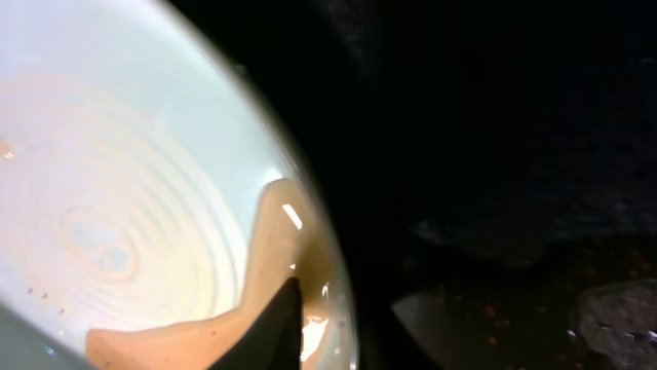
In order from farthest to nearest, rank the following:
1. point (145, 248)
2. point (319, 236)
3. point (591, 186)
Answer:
point (145, 248), point (319, 236), point (591, 186)

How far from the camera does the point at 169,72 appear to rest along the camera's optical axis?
0.262 feet

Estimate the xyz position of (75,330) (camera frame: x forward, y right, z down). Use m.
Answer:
(0.144, -0.109, 0.064)

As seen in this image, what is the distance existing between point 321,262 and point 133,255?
67mm

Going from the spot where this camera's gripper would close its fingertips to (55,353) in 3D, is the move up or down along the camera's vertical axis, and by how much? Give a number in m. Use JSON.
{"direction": "down", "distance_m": 0.044}

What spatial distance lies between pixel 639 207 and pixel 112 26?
121mm

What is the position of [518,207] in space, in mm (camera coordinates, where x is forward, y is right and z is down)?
(72, 42, 5)

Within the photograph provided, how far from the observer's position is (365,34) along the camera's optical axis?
66 mm

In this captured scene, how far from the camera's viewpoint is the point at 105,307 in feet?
0.430

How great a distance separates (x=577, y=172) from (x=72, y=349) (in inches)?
7.92

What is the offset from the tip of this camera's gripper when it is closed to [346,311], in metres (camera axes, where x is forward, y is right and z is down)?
(0.002, 0.006, 0.003)

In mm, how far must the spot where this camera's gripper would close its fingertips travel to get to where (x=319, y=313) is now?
7

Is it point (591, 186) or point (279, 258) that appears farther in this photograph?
point (279, 258)

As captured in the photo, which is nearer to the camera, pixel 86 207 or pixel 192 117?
pixel 192 117

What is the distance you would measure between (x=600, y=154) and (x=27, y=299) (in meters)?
0.208

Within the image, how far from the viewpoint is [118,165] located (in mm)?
97

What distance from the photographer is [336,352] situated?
10.4 centimetres

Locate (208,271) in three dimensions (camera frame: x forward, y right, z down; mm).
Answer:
(106, -37, 28)

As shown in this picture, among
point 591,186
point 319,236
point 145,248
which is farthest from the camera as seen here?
point 145,248

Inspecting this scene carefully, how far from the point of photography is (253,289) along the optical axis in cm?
10.5

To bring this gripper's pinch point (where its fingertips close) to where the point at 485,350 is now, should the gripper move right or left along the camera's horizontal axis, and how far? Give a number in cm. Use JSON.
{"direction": "right", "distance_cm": 4.5}

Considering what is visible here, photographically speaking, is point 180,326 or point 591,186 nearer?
point 591,186

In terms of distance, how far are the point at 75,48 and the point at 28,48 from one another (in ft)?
0.055

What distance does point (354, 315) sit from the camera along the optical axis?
96 mm

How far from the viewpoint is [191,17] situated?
0.240 feet

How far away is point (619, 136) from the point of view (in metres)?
0.061

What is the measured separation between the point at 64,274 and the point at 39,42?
89 mm
